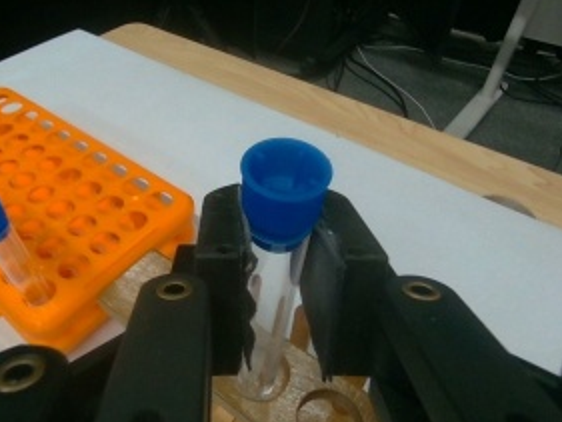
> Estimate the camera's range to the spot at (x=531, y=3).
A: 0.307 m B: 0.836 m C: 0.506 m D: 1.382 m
D
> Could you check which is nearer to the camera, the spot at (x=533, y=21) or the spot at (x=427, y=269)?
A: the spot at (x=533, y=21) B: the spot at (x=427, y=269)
B
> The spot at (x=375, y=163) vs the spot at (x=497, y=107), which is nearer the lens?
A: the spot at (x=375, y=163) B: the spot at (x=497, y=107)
A
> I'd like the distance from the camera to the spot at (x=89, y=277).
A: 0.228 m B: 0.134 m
A
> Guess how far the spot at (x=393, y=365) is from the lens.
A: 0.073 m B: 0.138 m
A
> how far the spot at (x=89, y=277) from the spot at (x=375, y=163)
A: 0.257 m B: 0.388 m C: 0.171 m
A
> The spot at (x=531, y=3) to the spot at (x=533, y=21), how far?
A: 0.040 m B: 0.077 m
B
